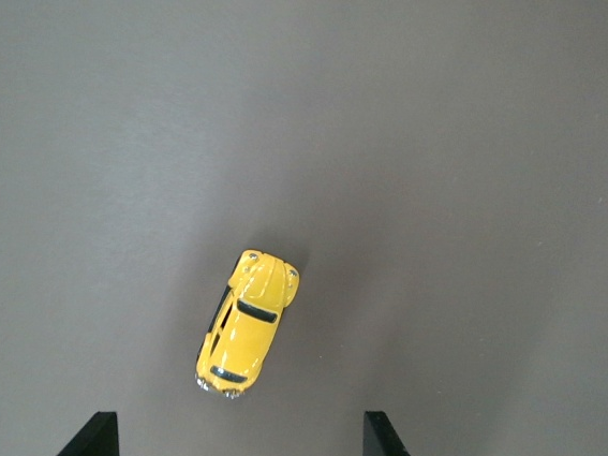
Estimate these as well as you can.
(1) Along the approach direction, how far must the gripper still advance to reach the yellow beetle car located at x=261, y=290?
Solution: approx. 12.4 cm
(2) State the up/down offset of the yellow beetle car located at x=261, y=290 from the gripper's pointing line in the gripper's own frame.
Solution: up by 3.2 cm
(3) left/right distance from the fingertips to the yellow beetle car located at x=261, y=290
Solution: right by 0.5 cm
